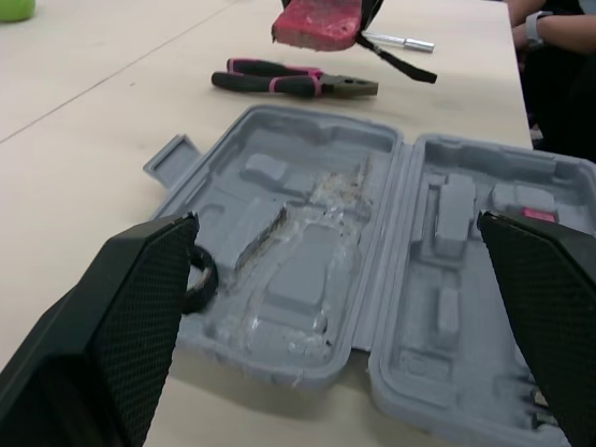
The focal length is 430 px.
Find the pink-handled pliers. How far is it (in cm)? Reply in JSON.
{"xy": [288, 81], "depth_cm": 38.4}
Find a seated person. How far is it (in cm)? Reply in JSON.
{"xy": [589, 27], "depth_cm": 79.1}
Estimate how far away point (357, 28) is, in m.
0.287
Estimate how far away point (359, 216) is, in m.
0.248
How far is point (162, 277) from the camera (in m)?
0.079
